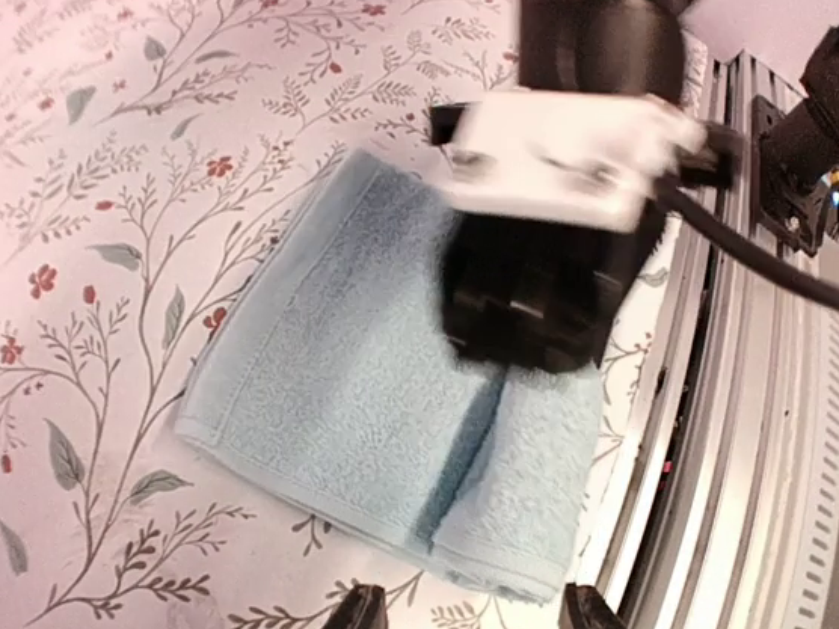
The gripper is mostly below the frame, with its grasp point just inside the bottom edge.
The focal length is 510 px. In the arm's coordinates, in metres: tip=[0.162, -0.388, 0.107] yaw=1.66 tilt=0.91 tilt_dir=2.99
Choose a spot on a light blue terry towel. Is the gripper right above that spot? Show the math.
Light blue terry towel: at (331, 392)
Where the gripper would land: (397, 586)
Offset right in the image ≈ -0.029 m
Offset up in the image ≈ 0.075 m
Image right, in the arm's axes = (cos(yaw), sin(yaw)) = (cos(1.66), sin(1.66)) = (-0.089, 0.996)
Image up, in the arm's axes = (-sin(yaw), cos(yaw)) = (-0.996, -0.089)
Move = offset right × image right + offset up × image up = -0.029 × (-0.089, 0.996) + 0.075 × (-0.996, -0.089) = (-0.072, -0.036) m
New position = tip + move = (0.162, -0.388) + (-0.072, -0.036) = (0.090, -0.424) m
Length of the move = √((-0.072)² + (-0.036)²) = 0.080 m
Lined up (within 0.02 m)? 0.080 ≥ 0.02, so no
